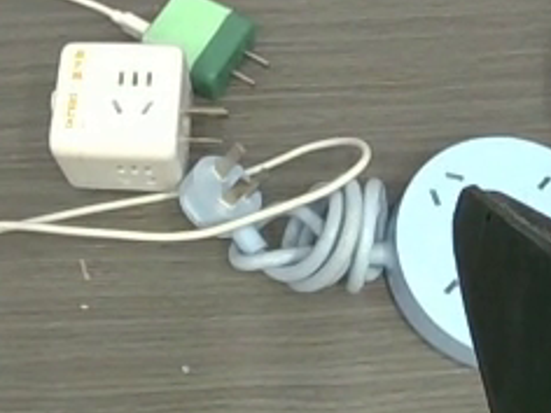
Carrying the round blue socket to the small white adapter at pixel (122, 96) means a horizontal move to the left in the frame.
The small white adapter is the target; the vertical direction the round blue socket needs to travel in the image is up.
